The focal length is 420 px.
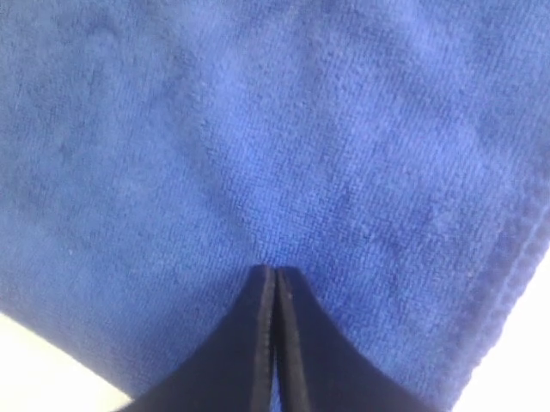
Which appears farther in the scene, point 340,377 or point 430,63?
point 430,63

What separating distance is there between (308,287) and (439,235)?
0.114ft

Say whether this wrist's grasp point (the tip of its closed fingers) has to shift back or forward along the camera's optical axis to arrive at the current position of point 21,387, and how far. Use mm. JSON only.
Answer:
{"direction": "forward", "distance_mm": 36}

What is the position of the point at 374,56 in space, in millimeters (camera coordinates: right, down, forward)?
(25, -33, 105)

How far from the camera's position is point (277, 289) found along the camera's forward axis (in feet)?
0.33

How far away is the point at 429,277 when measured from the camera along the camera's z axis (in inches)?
4.20

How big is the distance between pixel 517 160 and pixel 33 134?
0.13 meters

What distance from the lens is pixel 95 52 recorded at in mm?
123

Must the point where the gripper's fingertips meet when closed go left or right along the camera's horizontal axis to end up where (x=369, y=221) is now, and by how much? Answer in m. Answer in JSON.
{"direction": "right", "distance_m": 0.025}

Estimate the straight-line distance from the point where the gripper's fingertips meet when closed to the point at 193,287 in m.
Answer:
0.02

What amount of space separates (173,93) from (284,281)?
2.35 inches

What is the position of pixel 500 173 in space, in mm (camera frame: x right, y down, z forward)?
(54, -3, 101)

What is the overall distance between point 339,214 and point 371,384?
51 millimetres

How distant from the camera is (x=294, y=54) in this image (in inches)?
4.37

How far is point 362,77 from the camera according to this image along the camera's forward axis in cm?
10.6

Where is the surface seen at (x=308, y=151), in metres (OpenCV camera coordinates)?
(0.009, -0.010, 0.111)

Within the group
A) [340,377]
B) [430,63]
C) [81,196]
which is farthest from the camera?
[81,196]

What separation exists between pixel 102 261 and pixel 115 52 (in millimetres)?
61

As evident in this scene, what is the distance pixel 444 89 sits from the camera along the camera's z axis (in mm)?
102

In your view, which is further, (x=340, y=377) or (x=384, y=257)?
(x=384, y=257)

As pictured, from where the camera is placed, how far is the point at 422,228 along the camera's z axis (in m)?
0.11

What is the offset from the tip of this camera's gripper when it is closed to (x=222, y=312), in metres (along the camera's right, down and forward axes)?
(-0.014, 0.003, 0.000)

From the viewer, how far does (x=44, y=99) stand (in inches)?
4.98

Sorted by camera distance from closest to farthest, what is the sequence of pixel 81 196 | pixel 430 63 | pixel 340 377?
pixel 340 377 < pixel 430 63 < pixel 81 196

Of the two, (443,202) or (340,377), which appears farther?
(443,202)

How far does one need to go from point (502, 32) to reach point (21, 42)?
0.13 m

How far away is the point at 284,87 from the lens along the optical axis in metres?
0.11
